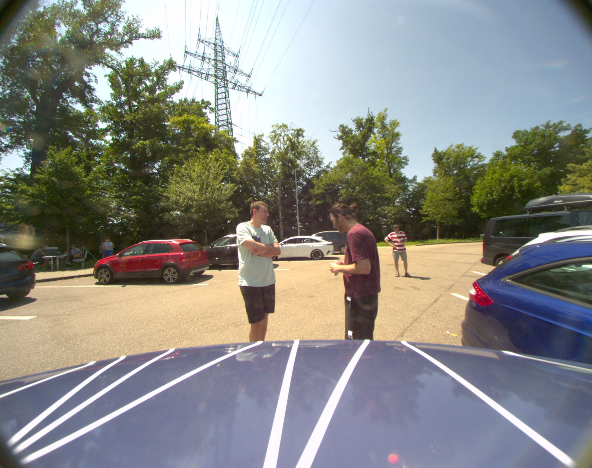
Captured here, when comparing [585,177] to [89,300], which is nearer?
[89,300]

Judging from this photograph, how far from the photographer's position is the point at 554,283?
1.37 m

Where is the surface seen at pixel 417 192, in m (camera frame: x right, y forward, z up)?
(20.57, 35.52, 7.56)

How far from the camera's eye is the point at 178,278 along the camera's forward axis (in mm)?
6677

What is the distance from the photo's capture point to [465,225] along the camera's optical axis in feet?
119

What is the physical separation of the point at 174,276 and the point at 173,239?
54.6 feet

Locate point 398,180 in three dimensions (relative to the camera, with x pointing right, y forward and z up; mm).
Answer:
(16569, 33847, 9035)

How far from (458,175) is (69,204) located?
49861 millimetres

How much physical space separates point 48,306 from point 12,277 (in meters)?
1.07

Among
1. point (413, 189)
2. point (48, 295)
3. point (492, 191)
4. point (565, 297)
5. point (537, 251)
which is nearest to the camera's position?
point (565, 297)

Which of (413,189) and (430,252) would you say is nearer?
(430,252)

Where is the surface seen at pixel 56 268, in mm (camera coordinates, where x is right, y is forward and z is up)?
(-12732, 10999, -1712)

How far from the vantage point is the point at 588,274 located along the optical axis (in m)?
1.27

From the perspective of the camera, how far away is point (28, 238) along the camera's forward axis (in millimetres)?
17806

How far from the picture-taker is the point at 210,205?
15.8m

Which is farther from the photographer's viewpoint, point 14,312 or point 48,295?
point 48,295

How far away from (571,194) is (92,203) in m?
31.6

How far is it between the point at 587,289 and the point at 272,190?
30.0 meters

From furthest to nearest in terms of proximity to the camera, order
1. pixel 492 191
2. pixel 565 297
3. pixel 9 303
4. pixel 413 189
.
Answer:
pixel 413 189 → pixel 492 191 → pixel 9 303 → pixel 565 297

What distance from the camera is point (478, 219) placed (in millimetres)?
36889

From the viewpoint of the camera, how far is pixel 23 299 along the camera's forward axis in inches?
222

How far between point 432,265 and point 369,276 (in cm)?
983

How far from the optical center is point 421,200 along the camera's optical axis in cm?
3435
